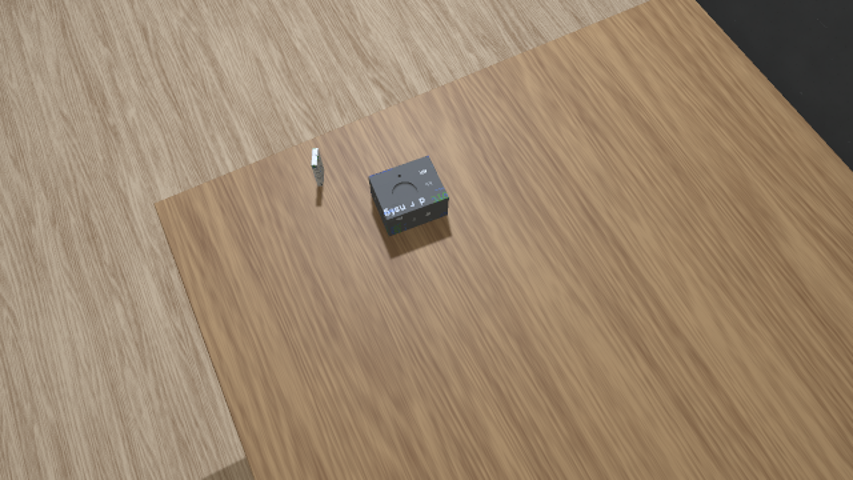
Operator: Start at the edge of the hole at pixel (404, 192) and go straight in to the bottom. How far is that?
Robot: Around 4 millimetres
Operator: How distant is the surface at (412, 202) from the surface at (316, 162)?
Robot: Around 172 millimetres
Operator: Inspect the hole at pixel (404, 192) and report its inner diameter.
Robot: Around 41 millimetres
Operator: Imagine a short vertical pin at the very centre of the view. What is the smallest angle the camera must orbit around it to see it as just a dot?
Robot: Around 24 deg
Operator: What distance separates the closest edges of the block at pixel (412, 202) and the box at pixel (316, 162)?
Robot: Around 85 millimetres
